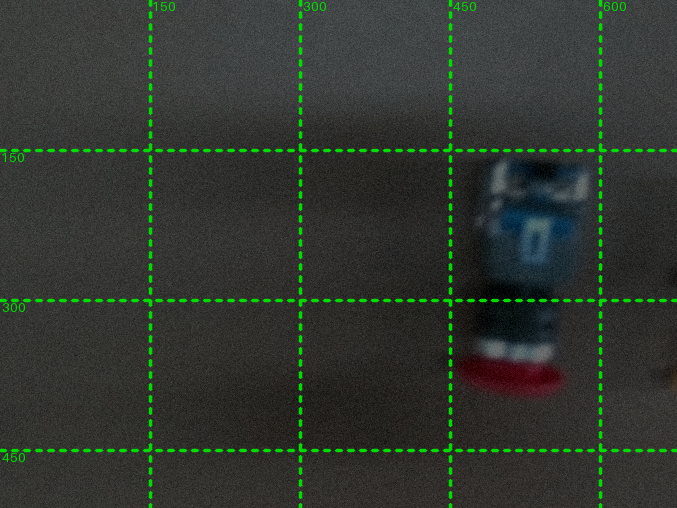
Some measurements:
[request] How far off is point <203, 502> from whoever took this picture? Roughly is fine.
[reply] Maybe 32 cm.
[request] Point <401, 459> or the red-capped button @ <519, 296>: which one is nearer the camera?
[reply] The red-capped button @ <519, 296> sits closer.
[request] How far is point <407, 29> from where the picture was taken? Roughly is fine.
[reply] Estimated at 28 cm.
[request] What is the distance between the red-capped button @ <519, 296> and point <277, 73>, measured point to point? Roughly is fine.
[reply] approx 11 cm
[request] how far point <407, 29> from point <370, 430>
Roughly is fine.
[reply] About 15 cm apart.
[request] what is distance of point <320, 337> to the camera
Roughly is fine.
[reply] 30 cm from the camera.
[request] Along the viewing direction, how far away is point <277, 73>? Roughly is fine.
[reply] It's about 28 cm away.
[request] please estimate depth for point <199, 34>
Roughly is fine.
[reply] Around 28 cm.
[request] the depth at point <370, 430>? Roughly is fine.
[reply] Point <370, 430> sits about 31 cm away.
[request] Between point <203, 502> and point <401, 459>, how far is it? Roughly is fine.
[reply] Somewhere around 8 cm.
